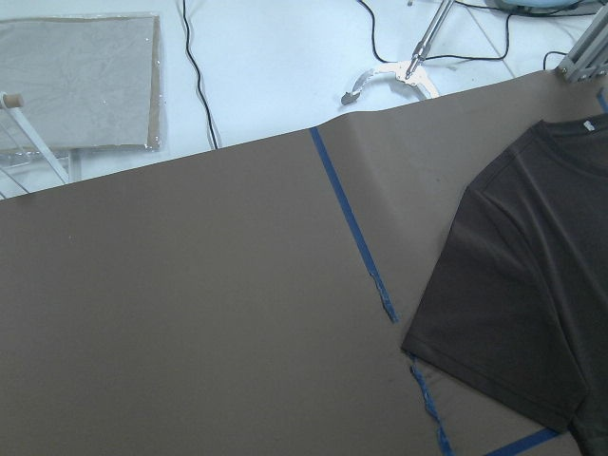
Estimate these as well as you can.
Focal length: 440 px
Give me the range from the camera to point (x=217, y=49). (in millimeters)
730 millimeters
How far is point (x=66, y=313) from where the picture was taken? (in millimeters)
434 millimeters
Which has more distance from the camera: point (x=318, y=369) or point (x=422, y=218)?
point (x=422, y=218)
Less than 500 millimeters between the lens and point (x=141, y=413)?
yes
